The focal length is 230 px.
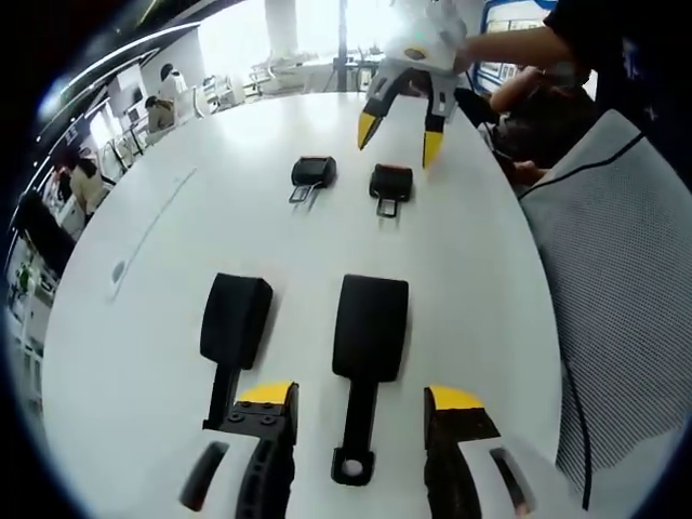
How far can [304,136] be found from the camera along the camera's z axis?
33.8cm

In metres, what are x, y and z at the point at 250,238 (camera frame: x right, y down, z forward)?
(-0.114, -0.041, 0.222)

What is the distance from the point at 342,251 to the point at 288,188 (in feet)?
0.404

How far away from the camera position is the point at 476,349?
0.537 feet

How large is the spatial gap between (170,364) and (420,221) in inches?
11.52

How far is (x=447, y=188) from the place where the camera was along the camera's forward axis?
0.261 metres

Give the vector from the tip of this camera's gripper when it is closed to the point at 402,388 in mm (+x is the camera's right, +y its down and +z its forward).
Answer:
(29, 23, 36)

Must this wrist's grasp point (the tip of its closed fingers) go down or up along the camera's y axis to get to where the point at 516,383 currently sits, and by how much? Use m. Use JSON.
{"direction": "down", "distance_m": 0.032}

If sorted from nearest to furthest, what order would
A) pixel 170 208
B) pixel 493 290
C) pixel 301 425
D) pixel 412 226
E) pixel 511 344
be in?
1. pixel 301 425
2. pixel 511 344
3. pixel 493 290
4. pixel 412 226
5. pixel 170 208

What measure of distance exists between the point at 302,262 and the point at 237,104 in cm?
374.5

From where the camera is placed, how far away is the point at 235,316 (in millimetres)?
151

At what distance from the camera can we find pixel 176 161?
0.352 meters

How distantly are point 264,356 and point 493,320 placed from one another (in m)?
0.196

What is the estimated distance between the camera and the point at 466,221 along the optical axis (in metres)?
0.233

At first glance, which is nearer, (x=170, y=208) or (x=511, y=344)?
(x=511, y=344)

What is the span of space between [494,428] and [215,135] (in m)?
0.654

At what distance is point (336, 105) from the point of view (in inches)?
16.95

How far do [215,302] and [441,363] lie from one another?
0.596 ft

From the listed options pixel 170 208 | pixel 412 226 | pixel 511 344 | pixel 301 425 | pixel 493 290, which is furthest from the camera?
pixel 170 208

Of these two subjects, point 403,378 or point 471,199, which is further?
point 471,199

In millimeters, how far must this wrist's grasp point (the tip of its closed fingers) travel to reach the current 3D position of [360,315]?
48

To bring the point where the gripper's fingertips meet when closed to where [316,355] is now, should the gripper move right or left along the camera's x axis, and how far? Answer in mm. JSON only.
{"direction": "left", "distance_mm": 35}

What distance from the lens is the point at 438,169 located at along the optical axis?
0.930 ft

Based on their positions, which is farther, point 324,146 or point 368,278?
point 324,146

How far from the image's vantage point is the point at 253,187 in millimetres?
267

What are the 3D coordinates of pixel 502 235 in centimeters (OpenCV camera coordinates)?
(16.7, -4.9, 22.5)

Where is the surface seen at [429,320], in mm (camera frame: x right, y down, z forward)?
(58, 35, 178)
